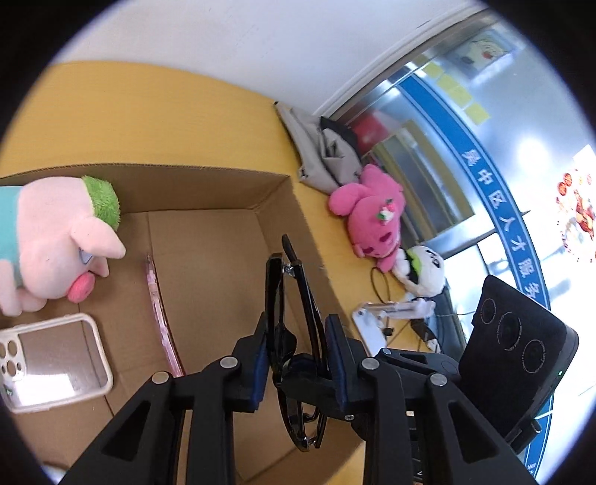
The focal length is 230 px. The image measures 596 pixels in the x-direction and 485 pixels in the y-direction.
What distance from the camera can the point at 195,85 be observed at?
296 millimetres

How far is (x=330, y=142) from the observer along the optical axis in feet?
1.494

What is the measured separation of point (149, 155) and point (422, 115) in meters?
0.713

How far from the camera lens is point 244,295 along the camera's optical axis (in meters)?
0.206

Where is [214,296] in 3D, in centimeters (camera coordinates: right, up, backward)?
(-7.3, -3.3, -18.5)

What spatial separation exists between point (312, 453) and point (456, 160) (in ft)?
2.447

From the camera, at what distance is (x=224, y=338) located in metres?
0.175

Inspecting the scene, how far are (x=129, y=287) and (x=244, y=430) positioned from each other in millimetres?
146

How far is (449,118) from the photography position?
0.477m

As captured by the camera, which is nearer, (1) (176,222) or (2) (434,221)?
(1) (176,222)

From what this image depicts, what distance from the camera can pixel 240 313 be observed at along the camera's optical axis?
0.196 metres

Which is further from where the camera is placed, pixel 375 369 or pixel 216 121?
pixel 216 121

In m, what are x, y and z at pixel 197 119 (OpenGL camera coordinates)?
(-0.149, 0.203, -0.267)

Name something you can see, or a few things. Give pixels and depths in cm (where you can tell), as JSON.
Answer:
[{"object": "bright pink plush", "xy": [373, 212], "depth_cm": 37.1}, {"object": "pink pig plush", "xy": [56, 242]}, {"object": "grey cloth bag", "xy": [324, 156], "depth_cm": 43.6}, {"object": "white plush", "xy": [425, 268]}, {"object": "cardboard box", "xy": [209, 186]}, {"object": "clear phone case", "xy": [56, 365]}]

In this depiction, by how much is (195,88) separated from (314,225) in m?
0.331

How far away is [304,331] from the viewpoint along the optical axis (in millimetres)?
237

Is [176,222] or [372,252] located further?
[372,252]

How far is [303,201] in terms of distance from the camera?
0.353 metres
